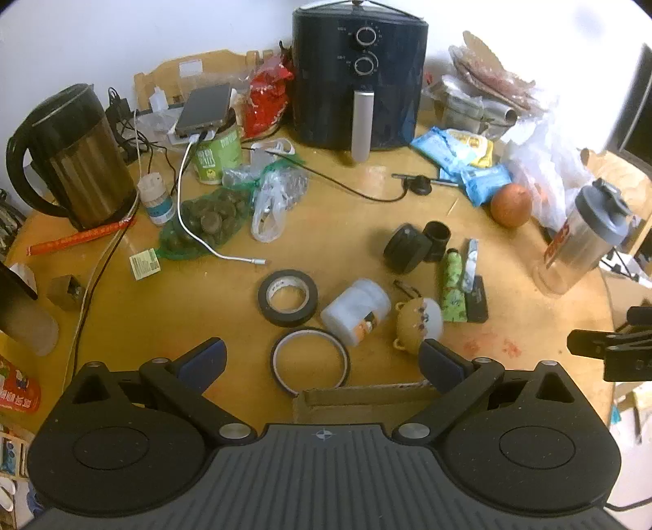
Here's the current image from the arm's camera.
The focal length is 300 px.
[request] closest to cam between the round wooden table at (351, 228) and the black tape roll at (288, 298)?
[reply] the black tape roll
[request] From the camera's point of view, is the surface at (165, 392) or the black air fryer at (359, 78) farther away?
[reply] the black air fryer at (359, 78)
[request] between the surface at (290, 208) and the surface at (261, 316) which is further from camera
[reply] the surface at (290, 208)
